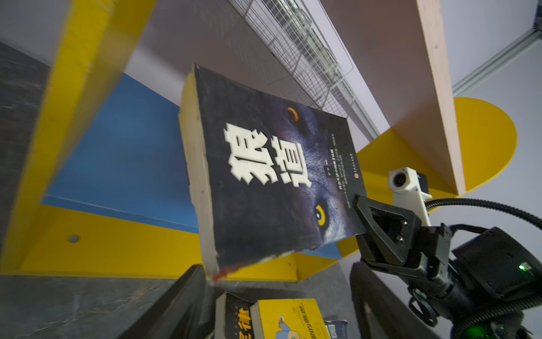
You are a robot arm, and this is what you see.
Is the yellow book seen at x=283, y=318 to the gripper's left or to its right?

Right for the yellow book seen at x=283, y=318.

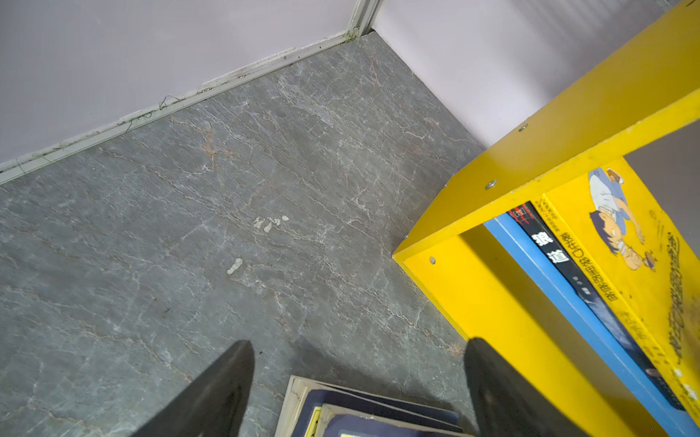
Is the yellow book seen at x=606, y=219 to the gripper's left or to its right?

Right for the yellow book seen at x=606, y=219.

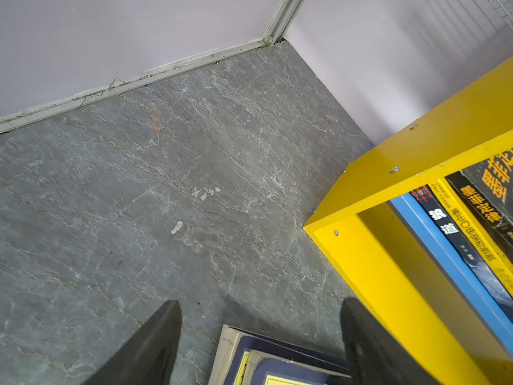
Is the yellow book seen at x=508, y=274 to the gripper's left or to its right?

Right for the yellow book seen at x=508, y=274.

